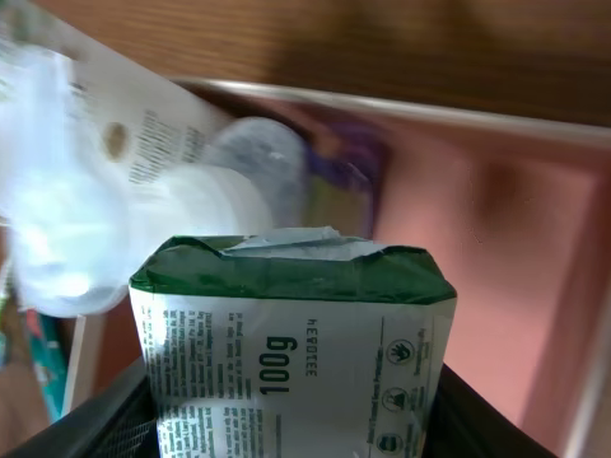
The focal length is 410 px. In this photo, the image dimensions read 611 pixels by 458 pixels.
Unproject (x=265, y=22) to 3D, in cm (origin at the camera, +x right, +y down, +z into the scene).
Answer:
(-2.5, -12.8, 25.3)

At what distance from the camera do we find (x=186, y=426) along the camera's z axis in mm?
74

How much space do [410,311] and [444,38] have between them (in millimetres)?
186

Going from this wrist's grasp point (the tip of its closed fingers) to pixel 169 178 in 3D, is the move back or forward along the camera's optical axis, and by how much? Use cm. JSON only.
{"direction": "forward", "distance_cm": 2.7}

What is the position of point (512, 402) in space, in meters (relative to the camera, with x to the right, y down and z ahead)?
(0.094, 0.079, 0.191)

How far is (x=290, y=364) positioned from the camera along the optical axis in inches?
2.71

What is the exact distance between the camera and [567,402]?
0.184 m

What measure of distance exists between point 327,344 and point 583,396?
6.78 inches

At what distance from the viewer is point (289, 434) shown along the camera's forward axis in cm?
7.4

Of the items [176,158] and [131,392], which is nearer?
[131,392]

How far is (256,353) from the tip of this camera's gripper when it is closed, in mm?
30

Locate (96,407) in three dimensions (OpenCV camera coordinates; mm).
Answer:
(-34, 29, 65)

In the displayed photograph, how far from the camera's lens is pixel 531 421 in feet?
0.620

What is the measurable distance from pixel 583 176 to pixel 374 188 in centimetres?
9.2

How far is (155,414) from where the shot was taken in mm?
77

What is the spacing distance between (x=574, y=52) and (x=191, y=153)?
0.561ft

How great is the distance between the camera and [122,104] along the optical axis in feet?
0.399

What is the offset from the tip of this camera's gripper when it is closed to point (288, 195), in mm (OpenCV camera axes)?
(-1, -45, 41)

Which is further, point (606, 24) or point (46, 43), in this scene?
point (606, 24)

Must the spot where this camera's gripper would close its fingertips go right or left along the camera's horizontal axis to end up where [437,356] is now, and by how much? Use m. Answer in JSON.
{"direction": "right", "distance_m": 0.026}

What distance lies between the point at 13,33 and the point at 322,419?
11.0 cm

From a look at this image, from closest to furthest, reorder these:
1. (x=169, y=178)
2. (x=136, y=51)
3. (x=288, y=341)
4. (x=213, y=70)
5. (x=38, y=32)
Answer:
(x=288, y=341)
(x=38, y=32)
(x=169, y=178)
(x=213, y=70)
(x=136, y=51)

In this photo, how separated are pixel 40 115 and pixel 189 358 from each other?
0.076m

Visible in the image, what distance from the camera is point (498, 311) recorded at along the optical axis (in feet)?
0.639

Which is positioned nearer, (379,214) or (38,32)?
(38,32)

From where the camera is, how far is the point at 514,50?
0.194m

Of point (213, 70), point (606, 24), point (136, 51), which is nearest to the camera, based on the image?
point (606, 24)
